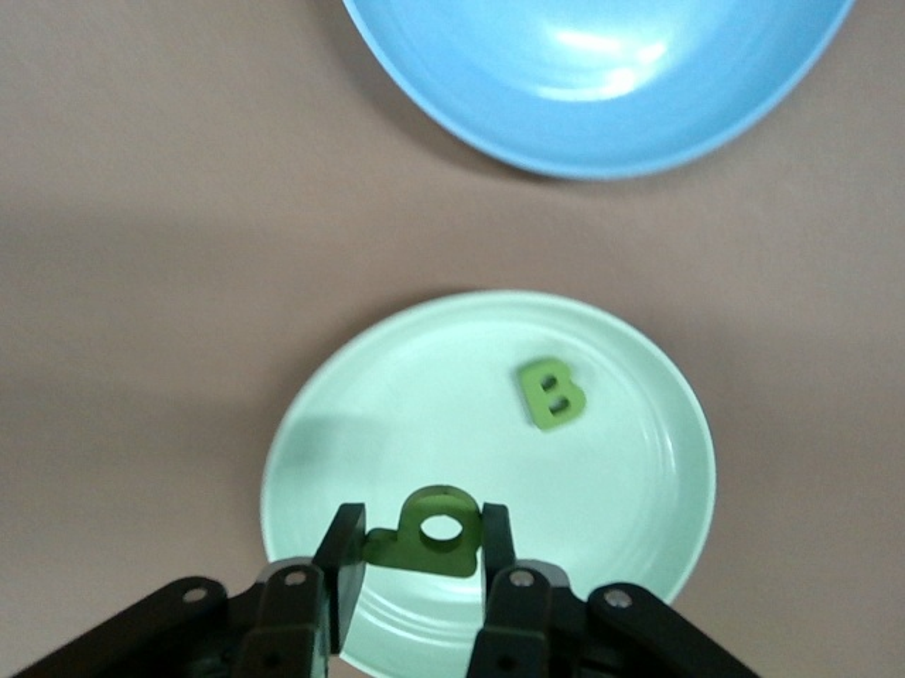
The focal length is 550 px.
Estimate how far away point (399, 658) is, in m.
0.261
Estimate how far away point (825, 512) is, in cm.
28.3
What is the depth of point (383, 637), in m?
0.259
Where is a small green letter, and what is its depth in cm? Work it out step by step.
Location: (555, 399)
Edges: (536, 362), (566, 421)
Size in the image = sqrt((566 - 536)^2 + (421 - 362)^2) = 66 px
Physical size ≈ 2.9 cm
Distance from the camera = focal length * physical size / size in the image = 550 * 2.9 / 66 = 24.2 cm
